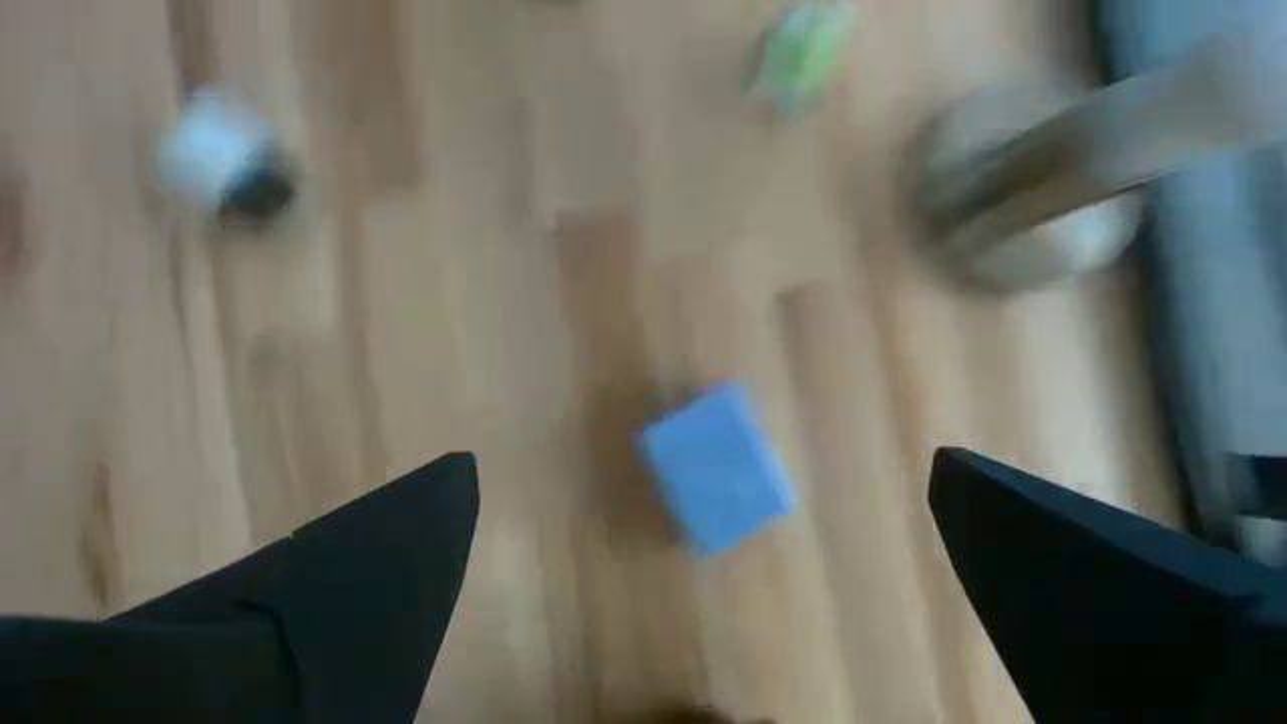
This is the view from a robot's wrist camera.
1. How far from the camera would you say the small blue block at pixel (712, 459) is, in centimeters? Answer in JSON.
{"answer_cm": 24.9}
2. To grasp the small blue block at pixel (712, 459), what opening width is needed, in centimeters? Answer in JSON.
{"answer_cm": 4.6}
